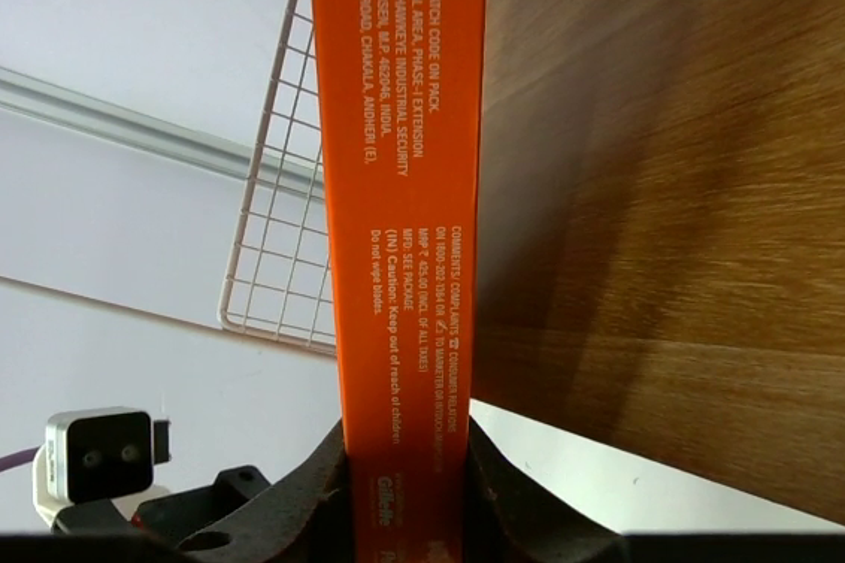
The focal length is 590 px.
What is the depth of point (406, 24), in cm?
8.4
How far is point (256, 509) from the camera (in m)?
0.087
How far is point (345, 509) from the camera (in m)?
0.100
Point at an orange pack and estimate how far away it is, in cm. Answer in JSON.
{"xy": [399, 47], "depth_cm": 8.5}
